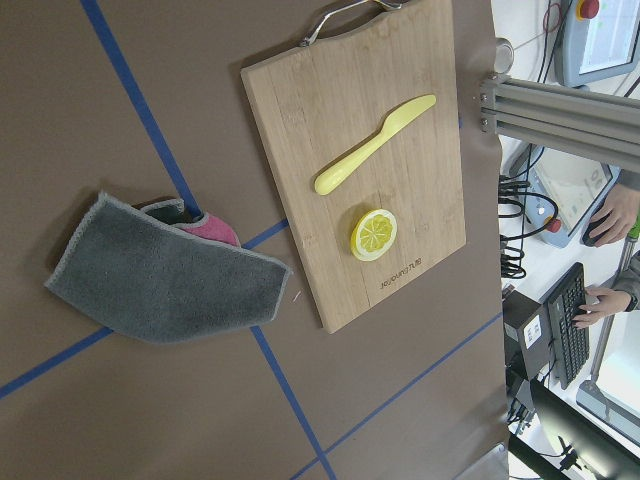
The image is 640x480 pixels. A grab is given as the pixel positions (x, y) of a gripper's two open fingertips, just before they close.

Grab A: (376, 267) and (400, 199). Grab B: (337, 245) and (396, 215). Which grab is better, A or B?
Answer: B

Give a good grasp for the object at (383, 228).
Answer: [[346, 261], [387, 200]]

